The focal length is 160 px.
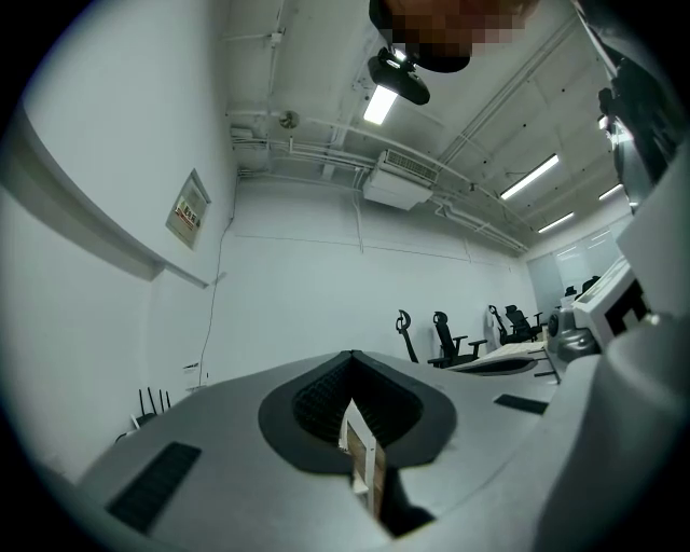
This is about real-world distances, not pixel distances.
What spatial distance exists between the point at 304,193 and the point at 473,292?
3.356m

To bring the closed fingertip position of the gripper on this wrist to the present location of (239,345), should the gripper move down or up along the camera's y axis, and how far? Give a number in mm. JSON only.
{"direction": "down", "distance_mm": 636}

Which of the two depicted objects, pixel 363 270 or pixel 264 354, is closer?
pixel 264 354

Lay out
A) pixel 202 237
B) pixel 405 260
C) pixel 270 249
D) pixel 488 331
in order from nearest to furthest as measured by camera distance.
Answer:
pixel 202 237, pixel 270 249, pixel 405 260, pixel 488 331

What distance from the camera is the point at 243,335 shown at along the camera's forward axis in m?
1.381

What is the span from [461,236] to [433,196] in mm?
1447

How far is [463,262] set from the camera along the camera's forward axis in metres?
2.732

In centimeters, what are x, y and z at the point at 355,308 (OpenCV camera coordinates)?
(10.7, 39.1, 182.3)

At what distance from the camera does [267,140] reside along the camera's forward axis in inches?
52.69

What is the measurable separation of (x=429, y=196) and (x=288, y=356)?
267.2 cm

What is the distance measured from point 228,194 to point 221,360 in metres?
1.753

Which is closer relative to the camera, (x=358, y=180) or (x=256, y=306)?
(x=256, y=306)

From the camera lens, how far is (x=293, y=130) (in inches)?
56.16

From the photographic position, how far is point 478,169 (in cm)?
211.9

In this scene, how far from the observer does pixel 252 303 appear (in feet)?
4.921

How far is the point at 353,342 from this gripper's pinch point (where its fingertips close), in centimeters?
173.8

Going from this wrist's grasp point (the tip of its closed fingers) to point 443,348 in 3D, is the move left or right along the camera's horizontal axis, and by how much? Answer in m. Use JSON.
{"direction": "right", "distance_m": 1.156}

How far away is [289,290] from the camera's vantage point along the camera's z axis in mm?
1655

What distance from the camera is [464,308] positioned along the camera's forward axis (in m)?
2.406

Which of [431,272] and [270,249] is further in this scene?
[431,272]

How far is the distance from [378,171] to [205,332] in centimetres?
253.9

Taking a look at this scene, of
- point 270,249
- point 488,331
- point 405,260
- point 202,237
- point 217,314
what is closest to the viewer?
point 202,237

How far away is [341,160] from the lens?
1.746 metres

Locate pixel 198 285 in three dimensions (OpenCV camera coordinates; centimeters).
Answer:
(-133.4, 9.7, 118.5)

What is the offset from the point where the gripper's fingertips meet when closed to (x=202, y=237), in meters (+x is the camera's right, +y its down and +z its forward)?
(-1.251, -0.373, 1.014)

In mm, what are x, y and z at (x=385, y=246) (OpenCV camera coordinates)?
(550, -393, 2211)

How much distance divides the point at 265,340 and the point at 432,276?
2398mm
